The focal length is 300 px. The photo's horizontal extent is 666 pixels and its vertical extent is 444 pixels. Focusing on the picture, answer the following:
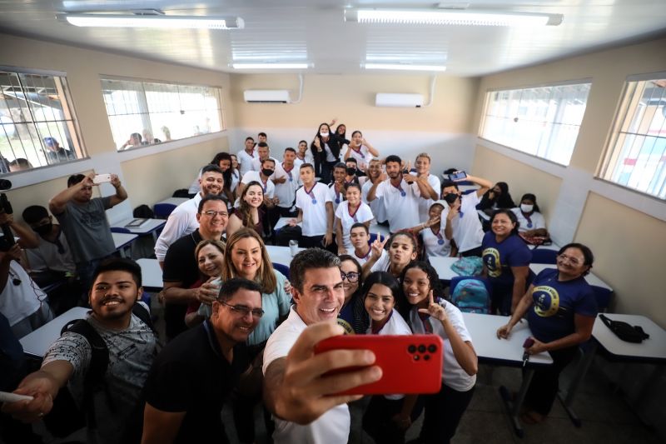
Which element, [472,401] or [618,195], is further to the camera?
[618,195]

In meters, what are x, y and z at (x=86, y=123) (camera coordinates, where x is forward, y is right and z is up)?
(4.51, -3.72, 1.49)

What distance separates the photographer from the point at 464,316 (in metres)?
2.71

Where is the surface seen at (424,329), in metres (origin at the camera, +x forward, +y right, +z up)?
(1.99, 0.61, -0.72)

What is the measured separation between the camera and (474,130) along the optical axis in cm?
873

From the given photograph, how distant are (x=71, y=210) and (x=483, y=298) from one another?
4.38 meters

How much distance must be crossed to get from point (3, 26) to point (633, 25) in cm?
611

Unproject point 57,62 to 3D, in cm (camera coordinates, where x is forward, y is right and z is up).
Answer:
(405, -375, 218)

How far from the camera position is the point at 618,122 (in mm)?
3766

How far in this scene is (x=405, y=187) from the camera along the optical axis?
457 cm

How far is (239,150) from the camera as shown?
9.82m

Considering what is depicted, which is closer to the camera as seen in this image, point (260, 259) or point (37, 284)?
point (260, 259)

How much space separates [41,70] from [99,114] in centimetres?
93

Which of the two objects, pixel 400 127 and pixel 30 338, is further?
pixel 400 127

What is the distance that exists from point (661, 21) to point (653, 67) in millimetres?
999

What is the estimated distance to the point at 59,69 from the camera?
4.09 metres

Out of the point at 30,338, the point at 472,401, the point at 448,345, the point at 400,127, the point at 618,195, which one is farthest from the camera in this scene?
the point at 400,127

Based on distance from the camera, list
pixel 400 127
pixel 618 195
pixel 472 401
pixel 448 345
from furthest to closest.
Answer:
pixel 400 127 > pixel 618 195 > pixel 472 401 > pixel 448 345

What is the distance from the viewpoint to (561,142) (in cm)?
502

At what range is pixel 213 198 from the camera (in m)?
2.49

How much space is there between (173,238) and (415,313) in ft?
7.41

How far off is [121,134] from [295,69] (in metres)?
4.04

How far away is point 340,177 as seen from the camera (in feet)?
14.8
